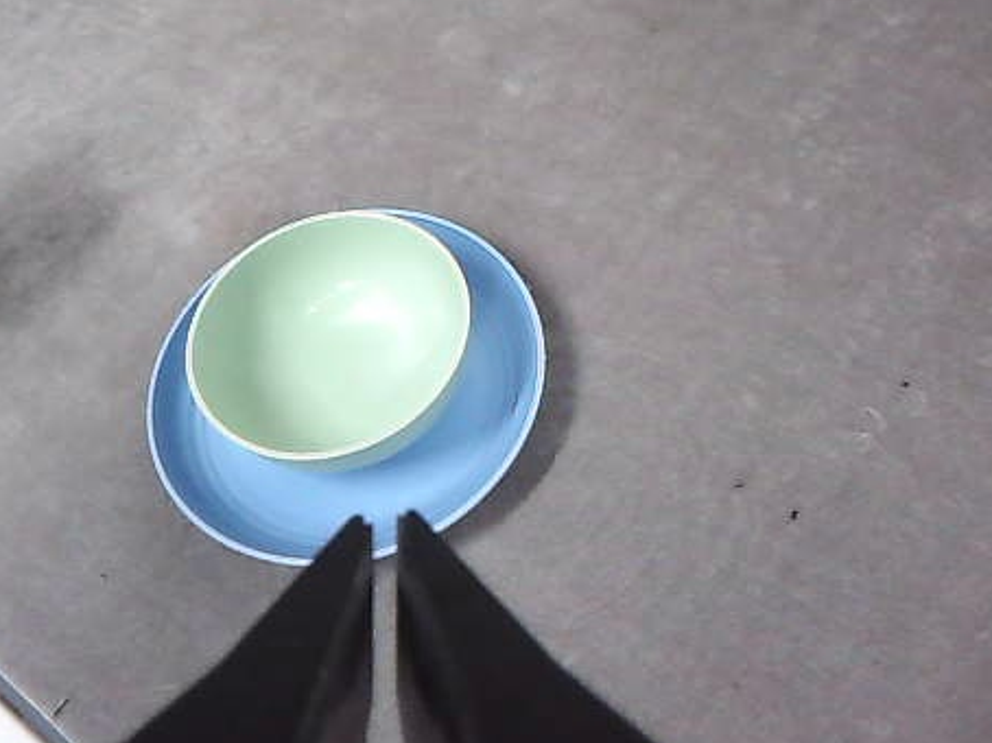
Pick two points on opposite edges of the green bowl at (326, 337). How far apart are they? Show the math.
True size ≈ 13.2 cm
Edges: (189, 339), (466, 339)
Size in pixels = 466 - 189 = 277 px
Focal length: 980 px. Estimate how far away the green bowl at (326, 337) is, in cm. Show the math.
Depth = focal length * true size / size in pixels = 980 * 13.2 / 277 = 46.7 cm
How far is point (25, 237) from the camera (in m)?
0.612
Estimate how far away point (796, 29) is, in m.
0.562
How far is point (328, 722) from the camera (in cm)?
8.4
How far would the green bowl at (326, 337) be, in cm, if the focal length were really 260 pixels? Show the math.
Depth = focal length * true size / size in pixels = 260 * 13.2 / 277 = 12.4 cm
